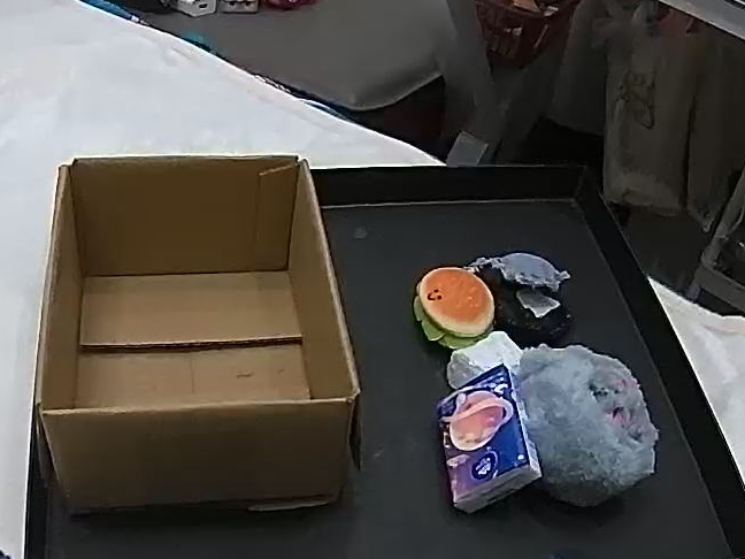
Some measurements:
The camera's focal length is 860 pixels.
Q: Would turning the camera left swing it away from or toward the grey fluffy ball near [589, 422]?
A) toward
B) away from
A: B
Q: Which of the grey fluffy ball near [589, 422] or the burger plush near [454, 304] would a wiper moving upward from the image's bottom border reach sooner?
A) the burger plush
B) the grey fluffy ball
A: B
